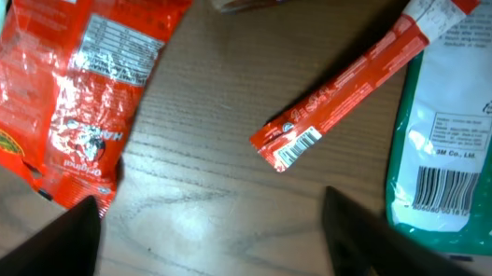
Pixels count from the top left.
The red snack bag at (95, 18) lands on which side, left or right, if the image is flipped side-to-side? right
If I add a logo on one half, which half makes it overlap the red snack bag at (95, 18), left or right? left
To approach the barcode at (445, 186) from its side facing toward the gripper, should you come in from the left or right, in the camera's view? left
